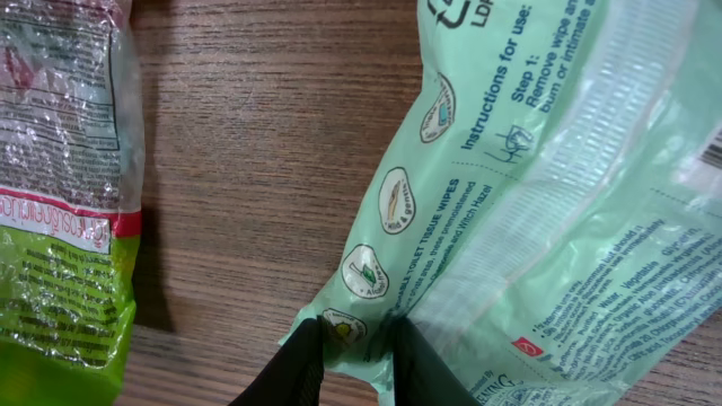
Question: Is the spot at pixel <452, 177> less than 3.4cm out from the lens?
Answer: No.

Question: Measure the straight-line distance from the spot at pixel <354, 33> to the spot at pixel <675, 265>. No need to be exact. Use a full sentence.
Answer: Measured point to point, the spot at pixel <354, 33> and the spot at pixel <675, 265> are 9cm apart.

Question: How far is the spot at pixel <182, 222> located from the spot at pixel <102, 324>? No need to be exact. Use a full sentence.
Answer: Measured point to point, the spot at pixel <182, 222> and the spot at pixel <102, 324> are 5cm apart.

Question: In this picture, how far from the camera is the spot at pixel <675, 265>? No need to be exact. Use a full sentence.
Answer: Measured from the camera, the spot at pixel <675, 265> is 8cm away.

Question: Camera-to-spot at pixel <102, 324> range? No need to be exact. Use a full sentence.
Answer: The distance from the camera to the spot at pixel <102, 324> is 13cm.

